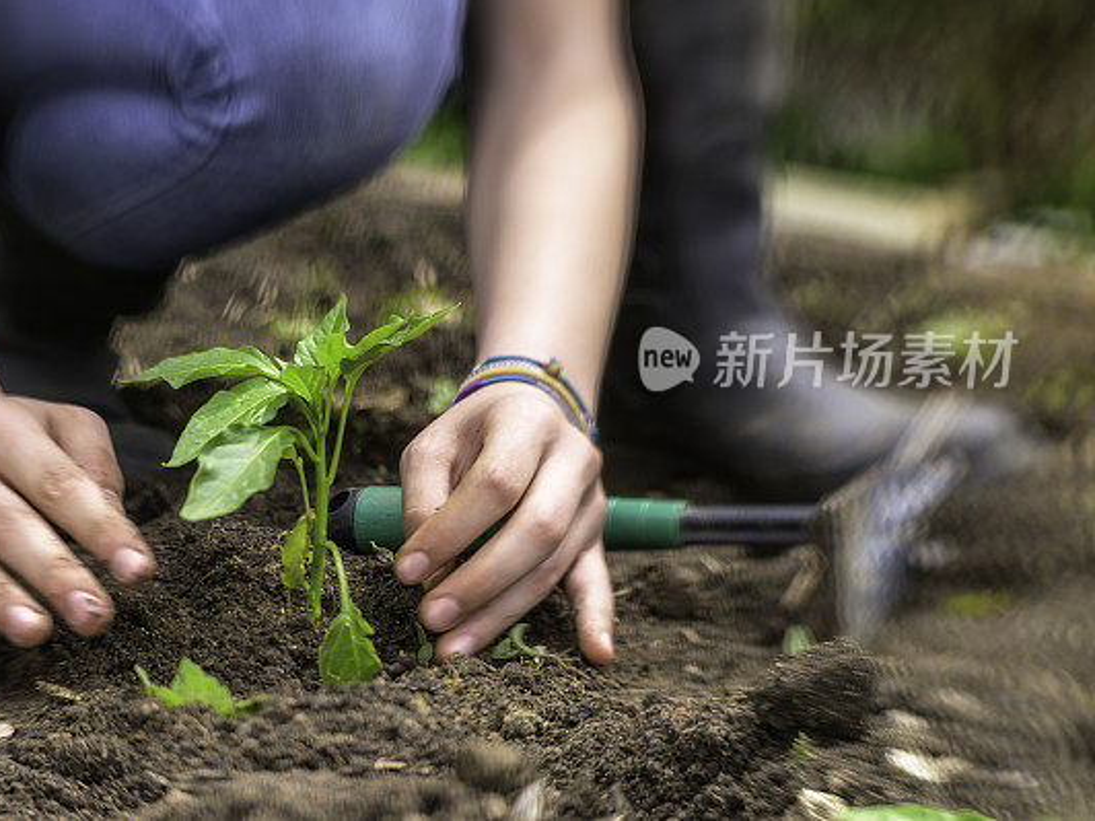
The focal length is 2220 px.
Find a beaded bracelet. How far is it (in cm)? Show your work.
Location: (532, 377)
Endpoints: (474, 365), (595, 420)
Size in the image = sqrt((595 - 474)^2 + (420 - 365)^2) = 133 px
Real size ≈ 6.2 cm
Distance = focal length * real size / size in the image = 2220 * 6.2 / 133 = 103.5 cm
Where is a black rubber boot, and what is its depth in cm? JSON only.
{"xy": [725, 250], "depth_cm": 132.8}
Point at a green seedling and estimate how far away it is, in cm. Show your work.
Location: (299, 441)
Endpoints: (274, 359), (324, 680)
Size in the image = sqrt((324 - 274)^2 + (680 - 359)^2) = 325 px
Real size ≈ 13.8 cm
Distance = focal length * real size / size in the image = 2220 * 13.8 / 325 = 94.3 cm
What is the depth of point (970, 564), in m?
1.153
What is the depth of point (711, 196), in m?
1.320
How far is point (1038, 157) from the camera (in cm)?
185.2
